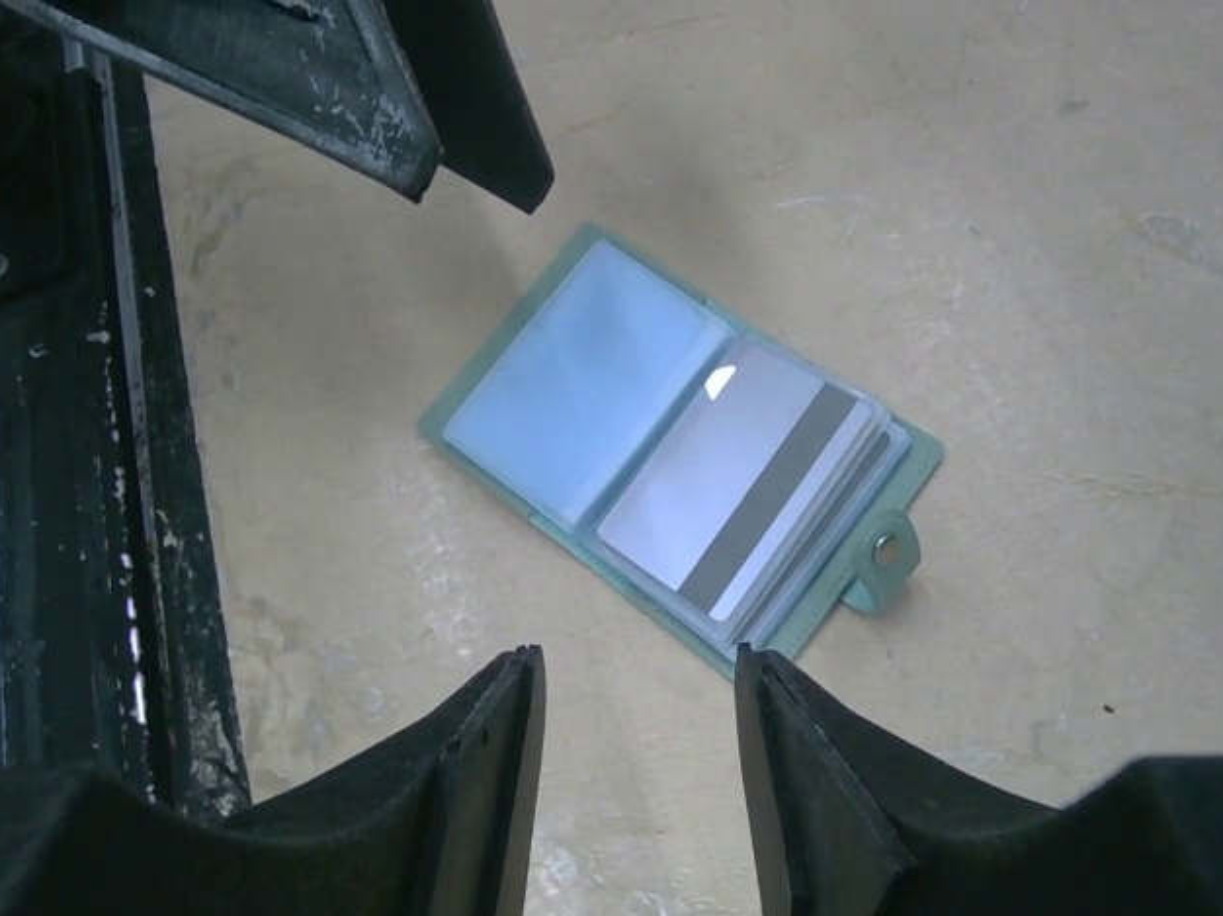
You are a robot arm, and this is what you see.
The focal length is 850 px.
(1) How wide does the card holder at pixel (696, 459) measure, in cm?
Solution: 10.0 cm wide.
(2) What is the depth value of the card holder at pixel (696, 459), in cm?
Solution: I'd say 28.6 cm.
